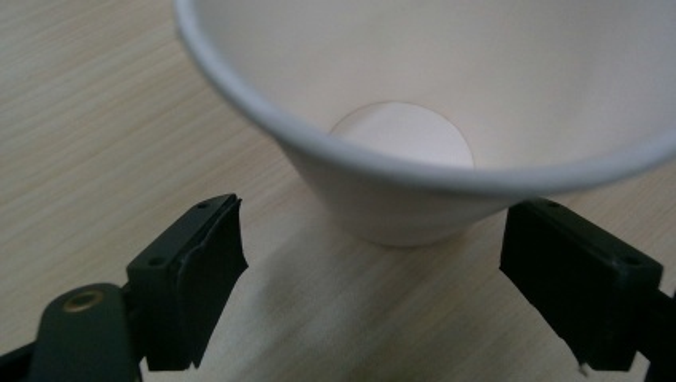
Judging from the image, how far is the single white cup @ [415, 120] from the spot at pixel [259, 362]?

11.1 cm

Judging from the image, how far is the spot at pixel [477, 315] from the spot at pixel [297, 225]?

7.2 cm

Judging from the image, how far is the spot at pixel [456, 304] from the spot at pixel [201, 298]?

8.9 cm

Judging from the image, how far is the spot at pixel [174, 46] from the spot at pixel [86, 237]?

9.6 cm

